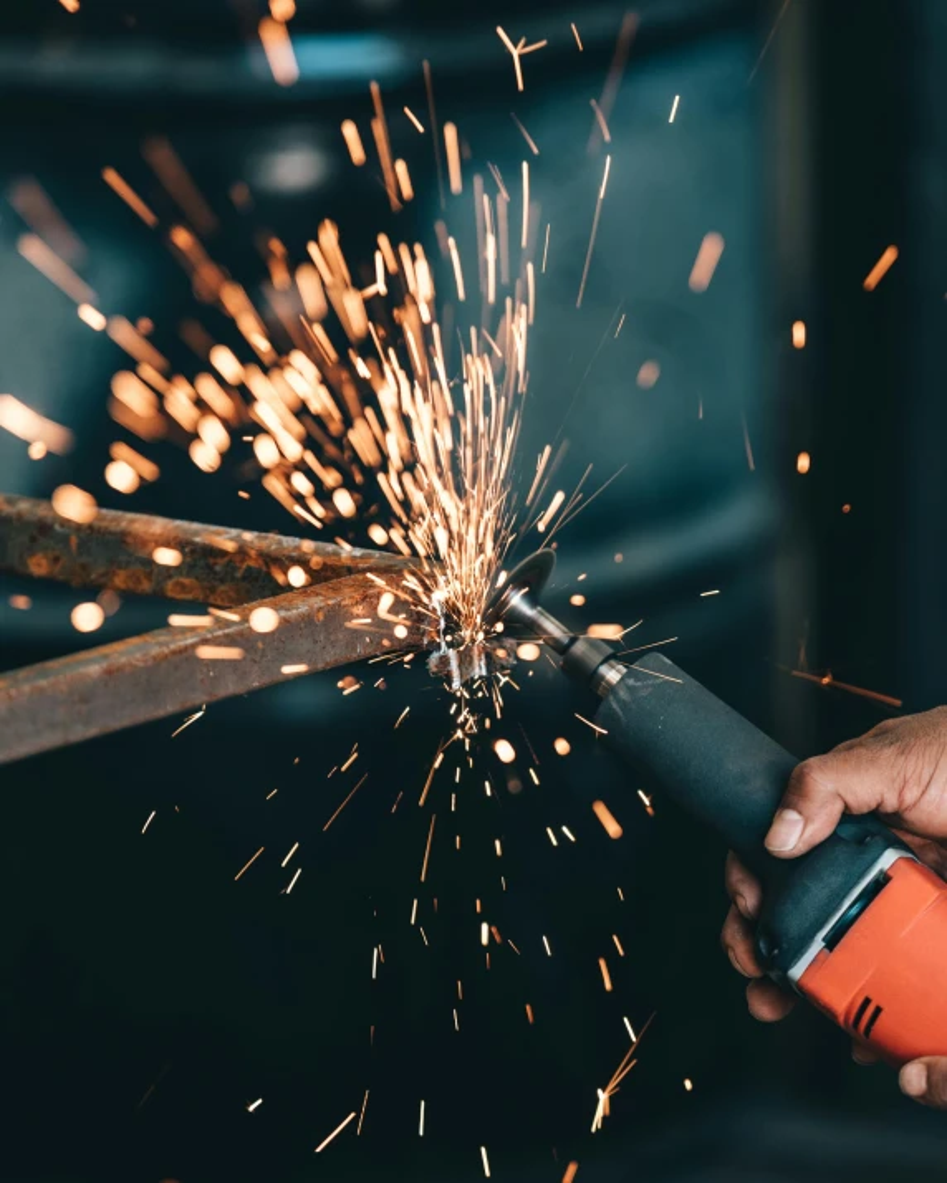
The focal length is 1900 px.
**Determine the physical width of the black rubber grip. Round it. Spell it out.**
Five centimetres.

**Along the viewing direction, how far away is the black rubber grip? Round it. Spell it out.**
Ninety-one centimetres.

